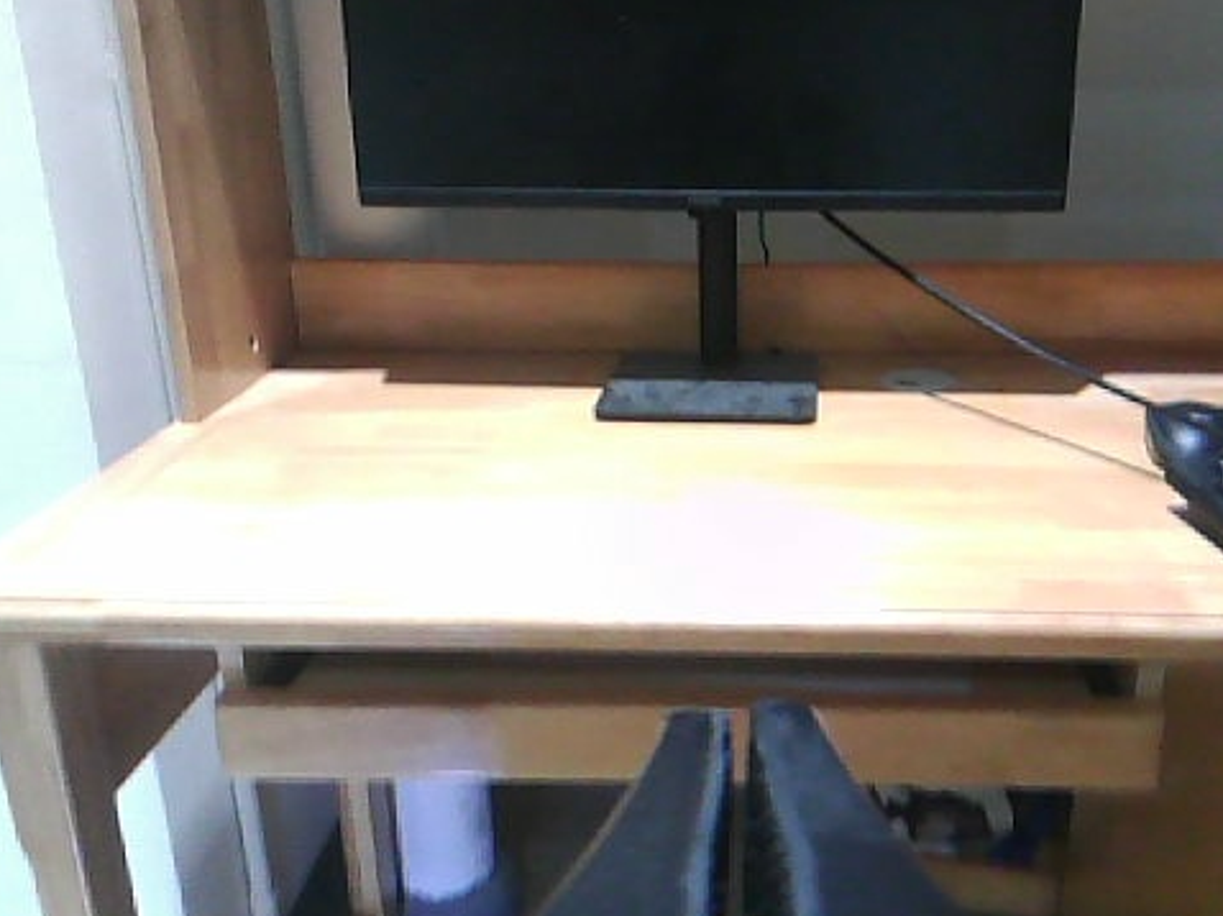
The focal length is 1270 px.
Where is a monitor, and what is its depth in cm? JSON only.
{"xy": [715, 52], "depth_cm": 92.9}
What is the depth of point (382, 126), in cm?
95.0
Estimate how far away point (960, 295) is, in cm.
113.8
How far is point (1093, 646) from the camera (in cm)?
67.0
